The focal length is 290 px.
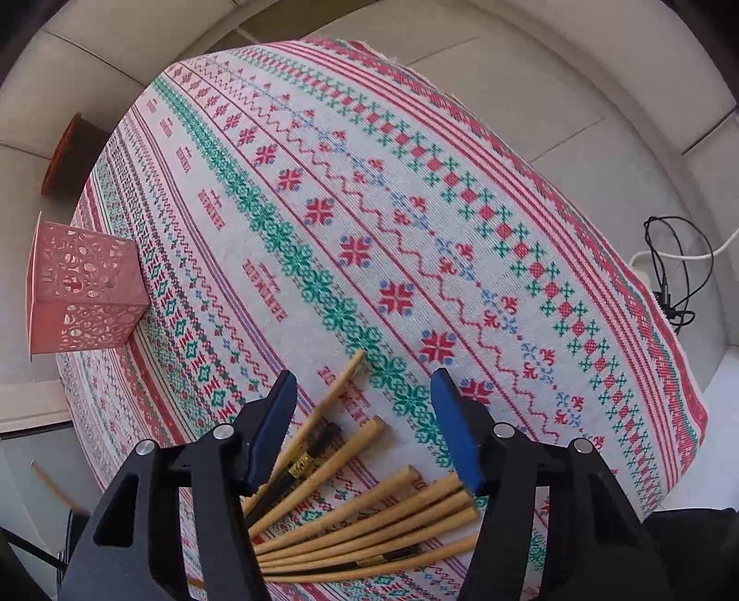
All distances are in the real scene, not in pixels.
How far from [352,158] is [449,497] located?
0.587 feet

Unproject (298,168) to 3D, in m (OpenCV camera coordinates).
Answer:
(-0.037, -0.076, 0.141)

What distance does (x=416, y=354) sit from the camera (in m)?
0.12

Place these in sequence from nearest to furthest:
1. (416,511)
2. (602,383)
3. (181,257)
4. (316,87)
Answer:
1. (602,383)
2. (416,511)
3. (316,87)
4. (181,257)

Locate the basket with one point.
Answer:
(82,286)

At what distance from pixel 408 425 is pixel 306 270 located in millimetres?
88

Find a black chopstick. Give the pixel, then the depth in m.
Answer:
(304, 458), 0.134 m

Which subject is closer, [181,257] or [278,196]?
[278,196]

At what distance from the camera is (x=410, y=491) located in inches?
4.77

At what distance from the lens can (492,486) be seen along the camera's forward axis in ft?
0.19

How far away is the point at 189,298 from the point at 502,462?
18.5cm

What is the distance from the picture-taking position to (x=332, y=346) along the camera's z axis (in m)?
0.13

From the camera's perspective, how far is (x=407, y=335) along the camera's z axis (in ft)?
0.41

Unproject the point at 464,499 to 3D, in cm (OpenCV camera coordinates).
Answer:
(5.0, 9.6, 11.1)

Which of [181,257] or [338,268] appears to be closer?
[338,268]

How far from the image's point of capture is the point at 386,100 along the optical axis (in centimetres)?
12.8

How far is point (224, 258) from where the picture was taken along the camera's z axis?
0.15 m

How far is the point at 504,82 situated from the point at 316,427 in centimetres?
57.9

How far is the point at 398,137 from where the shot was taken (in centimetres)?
12.7
